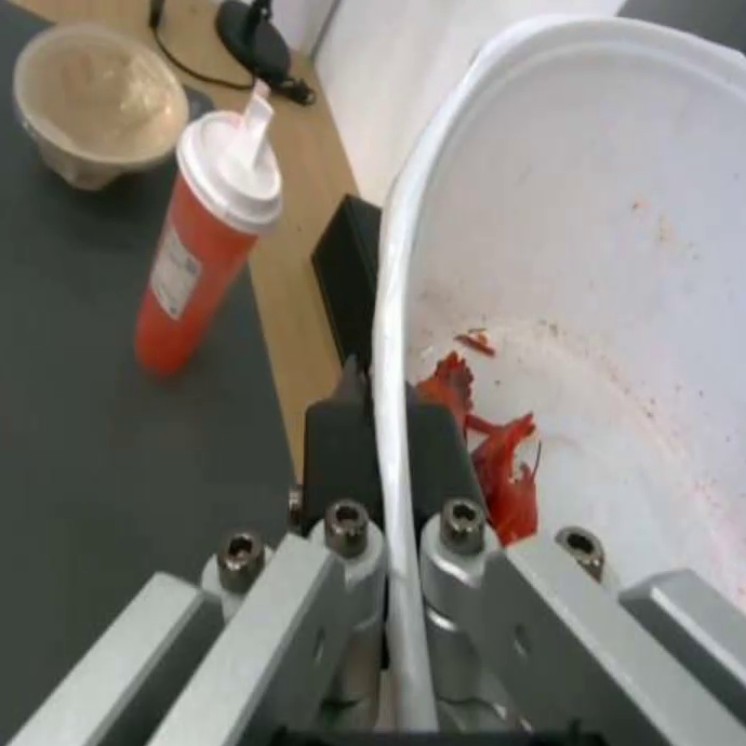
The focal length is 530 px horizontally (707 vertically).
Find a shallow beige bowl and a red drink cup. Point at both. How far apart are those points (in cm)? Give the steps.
Shallow beige bowl: at (97, 103), depth: about 61.2 cm
Red drink cup: at (202, 253), depth: about 42.7 cm
Difference in the image plane: about 23.7 cm
Depth difference = 61.2 - 42.7 = 18.5 cm
Distance = sqrt(difference in the image plane^2 + depth difference^2) = sqrt(23.7^2 + 18.5^2) = 30.1 cm
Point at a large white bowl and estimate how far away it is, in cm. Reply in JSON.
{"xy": [627, 269], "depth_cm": 20.0}
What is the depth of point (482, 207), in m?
0.179
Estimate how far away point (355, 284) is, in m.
0.676
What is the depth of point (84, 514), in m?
0.423
